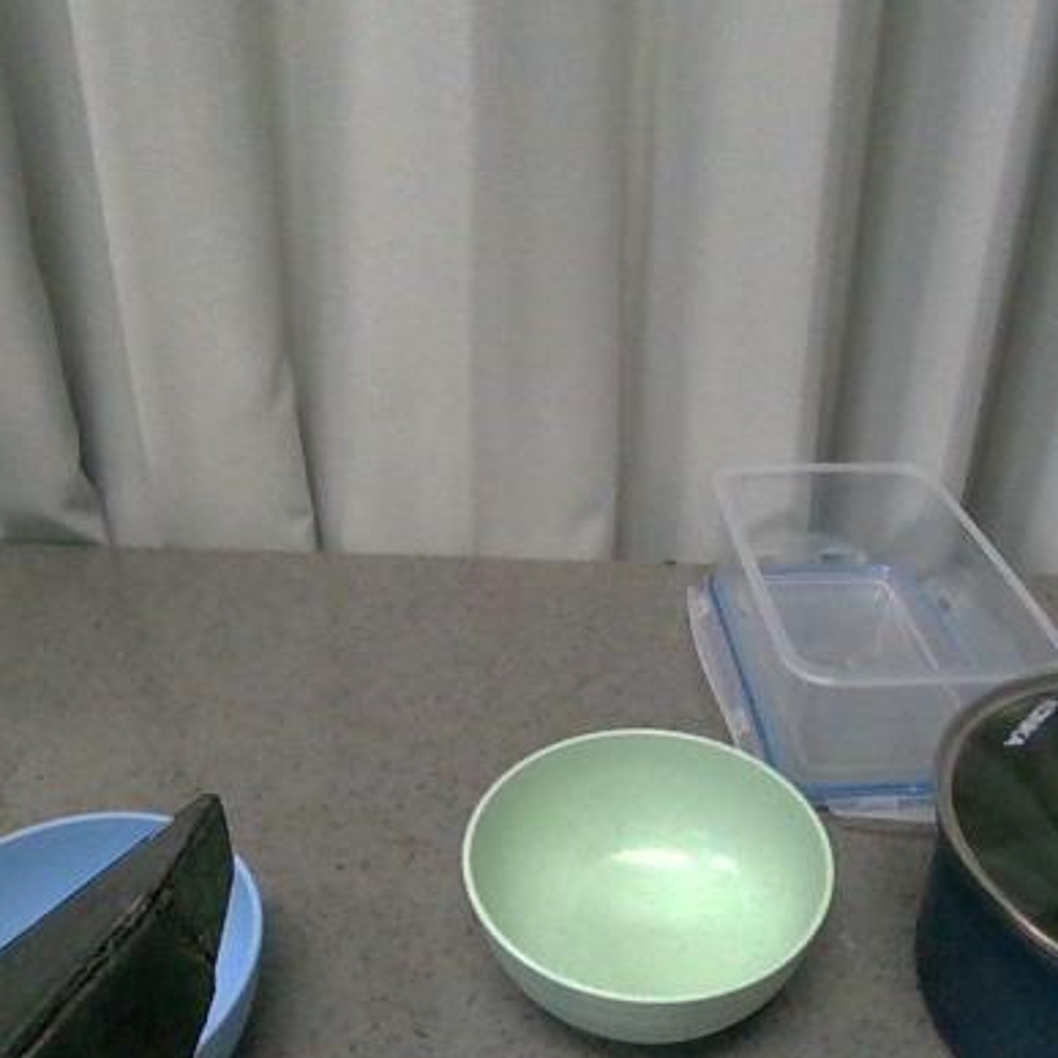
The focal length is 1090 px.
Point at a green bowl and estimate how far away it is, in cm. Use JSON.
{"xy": [647, 876], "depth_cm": 45.1}
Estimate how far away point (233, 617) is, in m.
0.648
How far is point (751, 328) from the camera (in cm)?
62.2
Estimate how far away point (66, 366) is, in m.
0.662
